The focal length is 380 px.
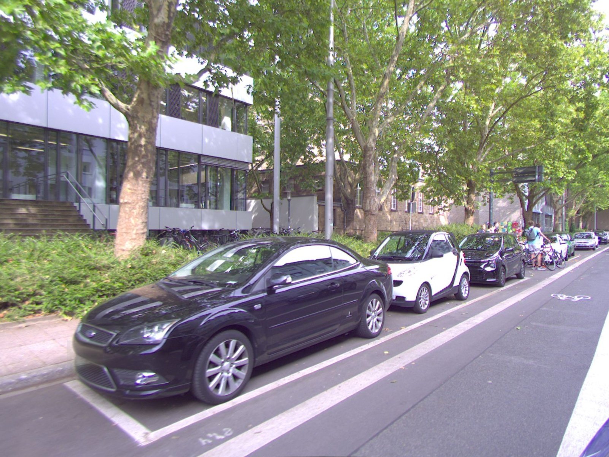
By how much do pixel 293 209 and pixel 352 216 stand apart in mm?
8281

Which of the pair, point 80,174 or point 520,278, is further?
point 80,174

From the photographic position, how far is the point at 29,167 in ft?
77.4

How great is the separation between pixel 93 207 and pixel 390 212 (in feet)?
116

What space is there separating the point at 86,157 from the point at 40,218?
8285mm

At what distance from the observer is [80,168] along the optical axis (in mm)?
19076

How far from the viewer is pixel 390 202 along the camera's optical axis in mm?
43389

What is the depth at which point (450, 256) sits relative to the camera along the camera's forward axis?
7.79 meters

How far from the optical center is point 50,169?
704 inches

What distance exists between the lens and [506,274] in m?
10.3

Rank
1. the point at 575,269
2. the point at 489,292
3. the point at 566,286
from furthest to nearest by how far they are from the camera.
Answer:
1. the point at 575,269
2. the point at 566,286
3. the point at 489,292

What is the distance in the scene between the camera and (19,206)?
41.3 feet

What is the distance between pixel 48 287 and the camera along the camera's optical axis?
5.91 meters

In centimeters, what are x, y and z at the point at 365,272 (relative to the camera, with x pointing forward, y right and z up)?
(524, 86, -58)

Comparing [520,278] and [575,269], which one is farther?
[575,269]

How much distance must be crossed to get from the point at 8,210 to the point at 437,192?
3642 cm

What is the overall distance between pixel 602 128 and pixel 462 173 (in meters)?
9.10

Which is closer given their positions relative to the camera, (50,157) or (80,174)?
(50,157)

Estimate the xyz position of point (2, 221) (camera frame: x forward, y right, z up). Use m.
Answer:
(11.49, -8.78, 0.21)

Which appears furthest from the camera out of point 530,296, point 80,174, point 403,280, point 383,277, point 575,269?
point 80,174

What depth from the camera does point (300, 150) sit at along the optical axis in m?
29.3

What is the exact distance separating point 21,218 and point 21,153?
14650mm

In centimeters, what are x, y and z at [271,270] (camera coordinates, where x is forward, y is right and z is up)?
(406, -35, -43)
